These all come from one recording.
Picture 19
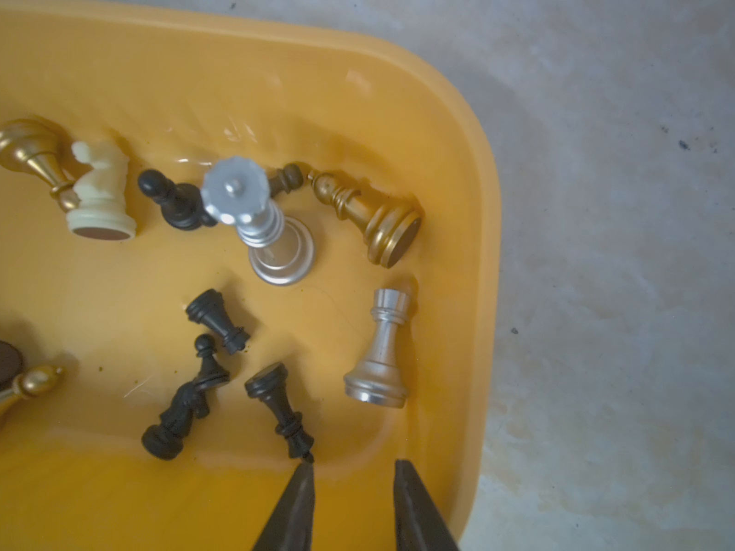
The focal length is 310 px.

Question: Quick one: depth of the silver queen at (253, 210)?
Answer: 0.088 m.

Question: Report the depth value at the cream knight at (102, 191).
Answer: 0.135 m.

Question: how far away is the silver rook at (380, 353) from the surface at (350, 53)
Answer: 0.103 m.

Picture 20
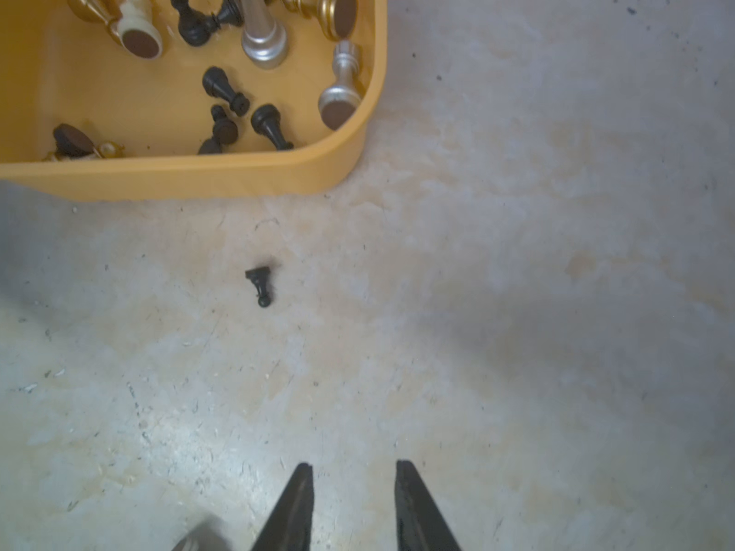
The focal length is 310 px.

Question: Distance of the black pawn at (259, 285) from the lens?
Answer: 0.191 m.

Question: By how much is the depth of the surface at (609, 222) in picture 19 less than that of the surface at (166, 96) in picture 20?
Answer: 0.050 m.

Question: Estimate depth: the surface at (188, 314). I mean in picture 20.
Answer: 0.199 m.

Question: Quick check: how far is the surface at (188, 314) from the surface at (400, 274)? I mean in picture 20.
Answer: 0.142 m.

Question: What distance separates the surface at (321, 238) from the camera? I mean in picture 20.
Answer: 0.204 m.

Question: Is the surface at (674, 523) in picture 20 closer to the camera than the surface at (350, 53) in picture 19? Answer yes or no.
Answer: No.

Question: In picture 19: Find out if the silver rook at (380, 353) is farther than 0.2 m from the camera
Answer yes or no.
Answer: No.

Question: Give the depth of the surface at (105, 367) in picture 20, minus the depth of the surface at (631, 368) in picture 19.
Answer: 0.037 m.

